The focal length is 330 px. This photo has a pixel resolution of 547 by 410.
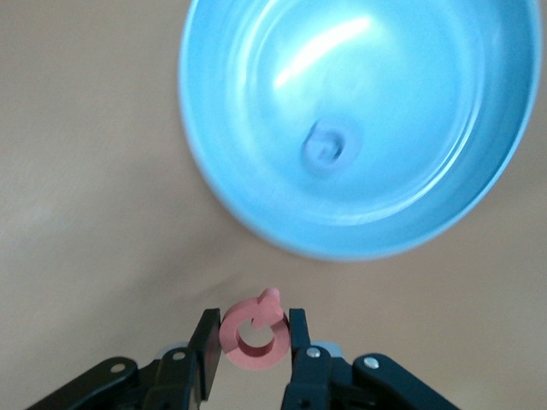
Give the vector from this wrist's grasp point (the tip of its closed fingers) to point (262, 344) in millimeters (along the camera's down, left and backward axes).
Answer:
(42, -2, -78)

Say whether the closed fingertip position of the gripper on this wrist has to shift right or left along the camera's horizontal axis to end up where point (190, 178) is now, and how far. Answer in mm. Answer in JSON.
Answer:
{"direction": "left", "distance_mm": 43}

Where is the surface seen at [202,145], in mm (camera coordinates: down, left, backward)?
(-33, 40, -180)

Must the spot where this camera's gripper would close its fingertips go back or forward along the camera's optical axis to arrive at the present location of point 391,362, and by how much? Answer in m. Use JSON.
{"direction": "back", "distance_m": 0.055}

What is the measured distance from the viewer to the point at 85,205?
207mm

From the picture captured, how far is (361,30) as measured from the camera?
0.620ft

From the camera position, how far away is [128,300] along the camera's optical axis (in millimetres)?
226

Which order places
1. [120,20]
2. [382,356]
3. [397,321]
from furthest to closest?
[397,321] → [120,20] → [382,356]

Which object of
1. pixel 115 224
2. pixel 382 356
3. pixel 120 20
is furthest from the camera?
pixel 115 224

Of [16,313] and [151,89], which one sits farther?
[16,313]

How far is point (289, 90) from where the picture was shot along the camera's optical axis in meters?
0.194

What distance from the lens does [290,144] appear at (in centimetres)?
20.1

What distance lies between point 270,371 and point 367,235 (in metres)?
0.129

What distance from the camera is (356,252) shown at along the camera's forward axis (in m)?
0.204

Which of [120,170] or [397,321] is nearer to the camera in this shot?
[120,170]

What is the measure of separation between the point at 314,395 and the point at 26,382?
25.1cm

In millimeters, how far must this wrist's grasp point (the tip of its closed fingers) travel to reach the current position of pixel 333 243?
73

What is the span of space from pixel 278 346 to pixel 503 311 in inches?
8.01

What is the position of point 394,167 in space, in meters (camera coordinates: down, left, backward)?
(-0.025, -0.076, -0.210)

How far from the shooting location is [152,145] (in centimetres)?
20.1

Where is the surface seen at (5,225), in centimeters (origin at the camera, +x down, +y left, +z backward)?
(1.2, 17.0, -20.7)

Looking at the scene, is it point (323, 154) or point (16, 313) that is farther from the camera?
point (16, 313)

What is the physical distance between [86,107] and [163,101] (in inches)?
1.78

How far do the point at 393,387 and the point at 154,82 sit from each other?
0.626ft

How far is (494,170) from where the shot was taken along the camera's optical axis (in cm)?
19.5

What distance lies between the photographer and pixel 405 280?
23.9 centimetres

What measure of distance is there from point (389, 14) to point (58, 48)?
0.620ft
